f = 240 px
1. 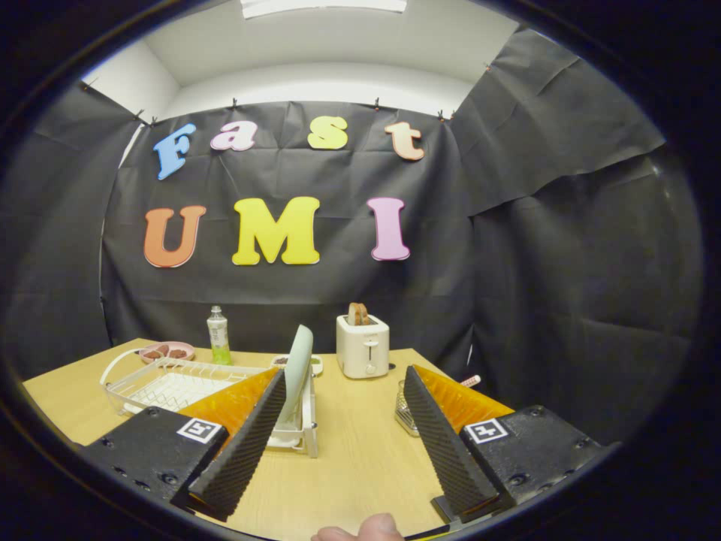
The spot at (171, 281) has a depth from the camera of 31.0 in.
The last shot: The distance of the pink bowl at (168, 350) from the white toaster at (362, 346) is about 26.8 in.
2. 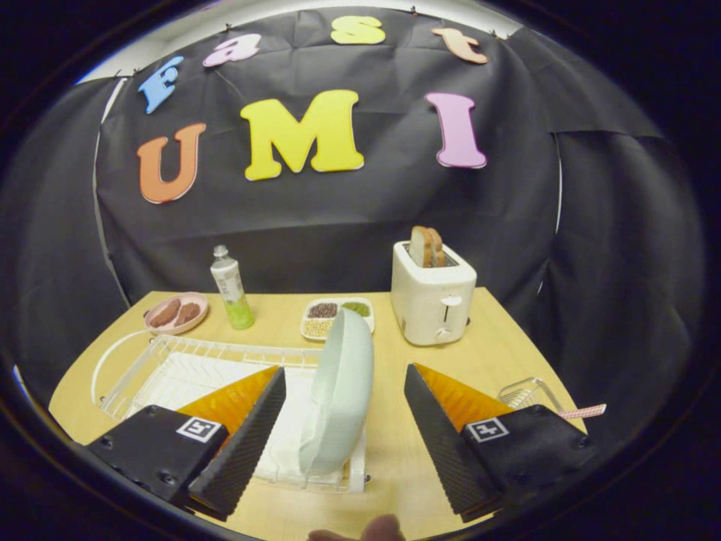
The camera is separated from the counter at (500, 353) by 15.7 in.
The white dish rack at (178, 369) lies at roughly 12.9 in from the camera.
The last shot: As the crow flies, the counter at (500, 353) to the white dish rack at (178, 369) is 25.2 in.
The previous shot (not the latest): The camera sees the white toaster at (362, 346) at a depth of 23.4 in.
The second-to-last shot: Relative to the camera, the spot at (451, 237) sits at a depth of 41.2 in.
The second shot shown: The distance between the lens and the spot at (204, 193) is 24.2 in.
